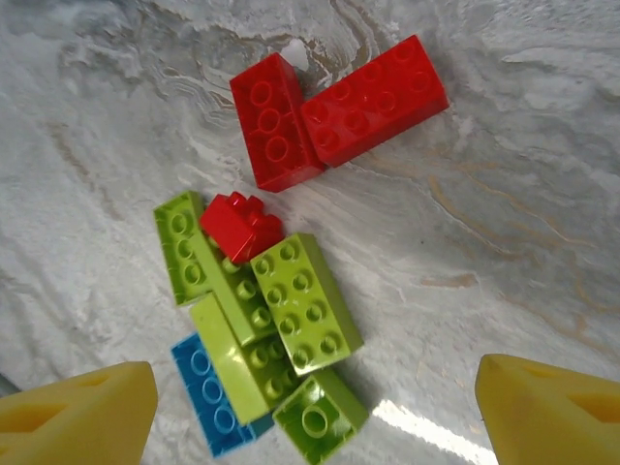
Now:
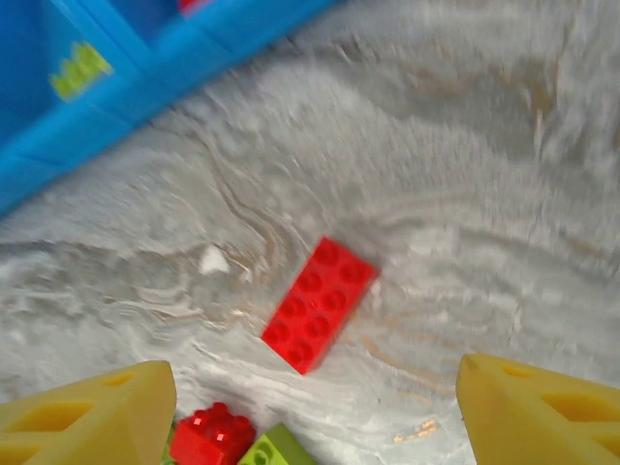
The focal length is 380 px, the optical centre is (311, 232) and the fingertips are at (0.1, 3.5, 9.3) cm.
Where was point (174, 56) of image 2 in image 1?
out of view
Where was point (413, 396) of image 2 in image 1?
[459, 247]
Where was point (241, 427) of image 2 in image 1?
[273, 224]
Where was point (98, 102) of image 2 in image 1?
out of view
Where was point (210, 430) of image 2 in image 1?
[244, 214]
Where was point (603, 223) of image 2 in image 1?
out of view
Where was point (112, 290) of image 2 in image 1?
[176, 61]
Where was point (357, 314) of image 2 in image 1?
[432, 150]
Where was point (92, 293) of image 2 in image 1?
[154, 59]
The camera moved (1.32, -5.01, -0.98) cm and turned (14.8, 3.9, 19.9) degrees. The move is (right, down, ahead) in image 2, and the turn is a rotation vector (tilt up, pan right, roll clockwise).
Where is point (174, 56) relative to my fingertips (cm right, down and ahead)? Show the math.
In image 1: out of view, so can't triangulate
Depth ≈ 20.8 cm
Right of the camera ≈ -7.6 cm
Down from the camera ≈ -9.8 cm
Offset = (right, down, depth) − fingertips = (-7.6, -9.8, 20.8) − (0.1, 3.5, 9.3) = (-7.7, -13.3, 11.5) cm
Is that point where the fingertips would close? no
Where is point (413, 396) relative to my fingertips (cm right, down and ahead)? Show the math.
In image 1: (459, 247)
Lens distortion: small
With the camera's turn undone = (459, 247) rotated by (-14.8, -3.9, -19.9) degrees = (447, 297)
Shift in y = 297 − 396 = -99 px
Pixels from centre = 297 − 232 = 65 px
Depth = (focal length × move down − pixels from centre × move ahead) ÷ shift = (380 × (-5.01) − 65 × (-0.98)) ÷ (-99) = (-1903.8 − (-63.7)) ÷ (-99) = -1840.1 ÷ (-99) = 18.6 cm
Right of the camera = (x − centre x) × depth ÷ focal length = (413 − 311) × 18.6 ÷ 380 = 5.0 cm
Down from the camera = (y − centre y) × depth ÷ focal length = (396 − 232) × 18.6 ÷ 380 = 8.0 cm
Offset = (right, down, depth) − fingertips = (5.0, 8.0, 18.6) − (0.1, 3.5, 9.3) = (4.9, 4.5, 9.3) cm
Is that point where the fingertips would close? no
